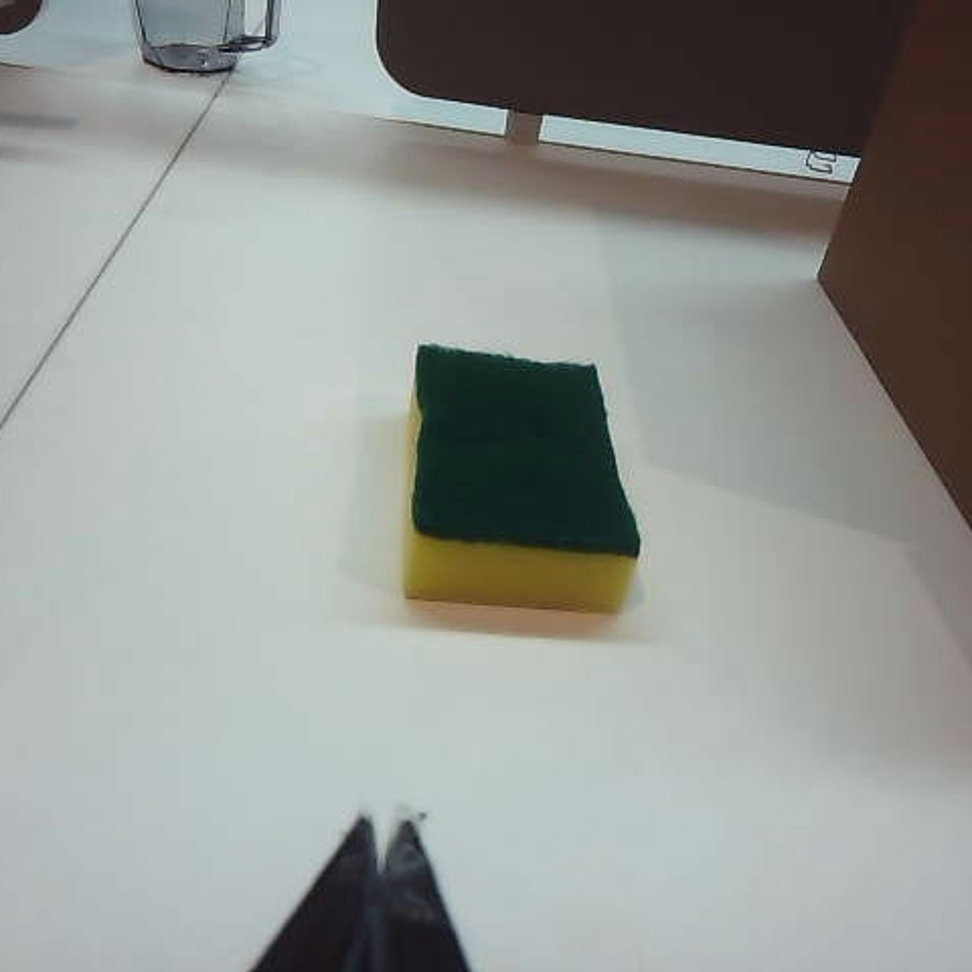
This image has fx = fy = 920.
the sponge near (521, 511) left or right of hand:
right
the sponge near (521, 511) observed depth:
28.0 cm
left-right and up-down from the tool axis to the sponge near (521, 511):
right: 2.2 cm; down: 6.2 cm
